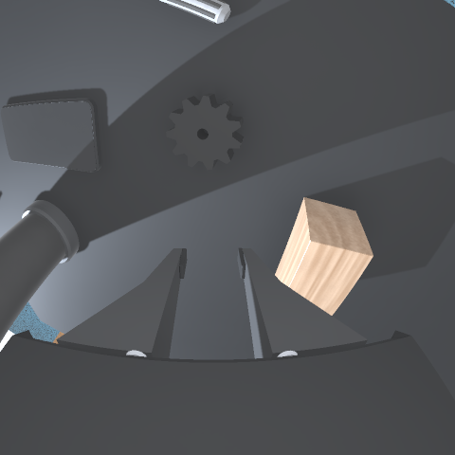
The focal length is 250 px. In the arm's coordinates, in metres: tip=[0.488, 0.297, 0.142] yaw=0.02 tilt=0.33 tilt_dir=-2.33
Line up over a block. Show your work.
Block: pixel (324, 254)
Spot straight below the gripper: (236, 183)
Error right in the image ~ 0.066 m
Error up in the image ~ -0.014 m
Image right, in the arm's axes = (cos(yaw), sin(yaw)) = (cos(0.02), sin(0.02)) = (1.000, 0.020)
Image up, in the arm's axes = (-sin(yaw), cos(yaw)) = (-0.020, 1.000)
Move = error right * image right + error up * image up = 0.066 * (1.000, 0.020) + (-0.014) * (-0.020, 1.000) = (0.066, -0.013) m
Target = tip + move = (0.488, 0.297) + (0.066, -0.013) = (0.554, 0.284) m
Length of the move = sqrt(0.066**2 + (-0.013)**2) = 0.067 m
Lined up to begin with (within 0.02 m)? 0.067 >= 0.02, so no
